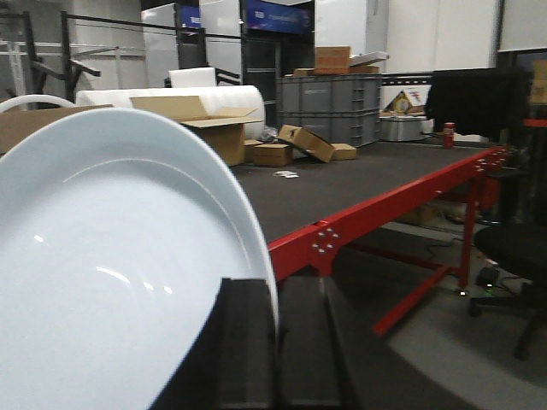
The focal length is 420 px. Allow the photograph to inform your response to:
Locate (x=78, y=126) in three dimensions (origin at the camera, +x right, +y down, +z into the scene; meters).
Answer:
(-0.085, -0.028, 0.185)

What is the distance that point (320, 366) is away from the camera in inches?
3.27

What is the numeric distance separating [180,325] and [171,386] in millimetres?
96

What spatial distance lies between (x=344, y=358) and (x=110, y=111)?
5.80 inches

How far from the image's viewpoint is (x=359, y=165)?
1346 millimetres

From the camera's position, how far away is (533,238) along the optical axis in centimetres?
181.7

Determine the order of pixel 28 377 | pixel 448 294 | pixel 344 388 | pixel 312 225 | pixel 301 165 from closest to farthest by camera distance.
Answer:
pixel 344 388
pixel 28 377
pixel 312 225
pixel 301 165
pixel 448 294

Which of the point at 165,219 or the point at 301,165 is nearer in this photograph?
the point at 165,219

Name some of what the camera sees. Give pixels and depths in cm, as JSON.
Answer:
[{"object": "large white plate", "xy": [111, 273], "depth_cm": 18.0}]

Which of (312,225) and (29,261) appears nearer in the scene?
(29,261)

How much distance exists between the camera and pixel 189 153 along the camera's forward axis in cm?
16.8

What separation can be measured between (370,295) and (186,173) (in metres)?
2.272

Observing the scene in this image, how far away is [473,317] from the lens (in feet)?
6.766

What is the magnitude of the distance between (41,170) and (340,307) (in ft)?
0.506

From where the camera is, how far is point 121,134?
7.23 inches

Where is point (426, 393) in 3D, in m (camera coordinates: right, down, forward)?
(0.024, 0.032, 0.068)

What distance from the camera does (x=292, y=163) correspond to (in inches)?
54.24

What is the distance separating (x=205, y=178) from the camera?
168mm
